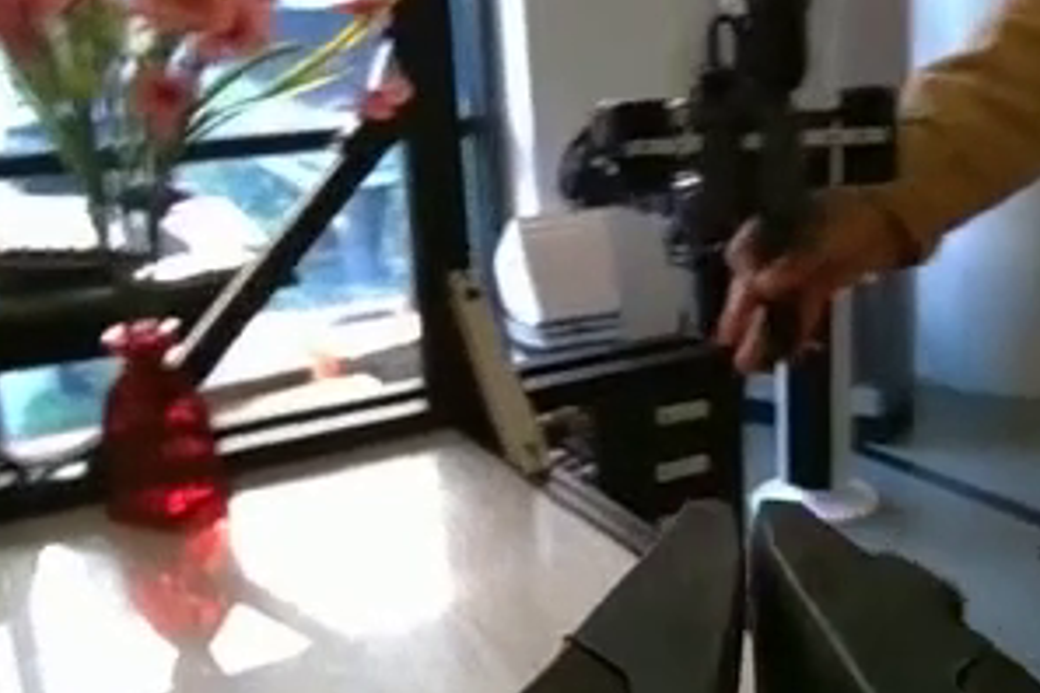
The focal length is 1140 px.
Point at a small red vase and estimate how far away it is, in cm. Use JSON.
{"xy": [162, 460], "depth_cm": 66.7}
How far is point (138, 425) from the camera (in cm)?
66.8
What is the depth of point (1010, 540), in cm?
265.0
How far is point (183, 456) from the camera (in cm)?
67.2
